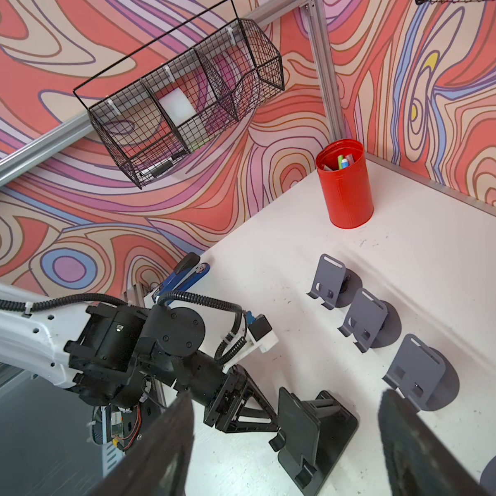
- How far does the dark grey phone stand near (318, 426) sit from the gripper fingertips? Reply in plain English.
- Estimated at 27.2cm.
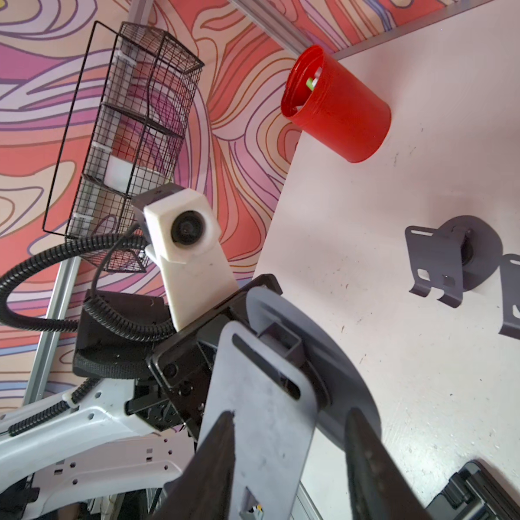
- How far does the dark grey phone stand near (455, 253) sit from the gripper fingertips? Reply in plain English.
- Estimated at 26.5cm.
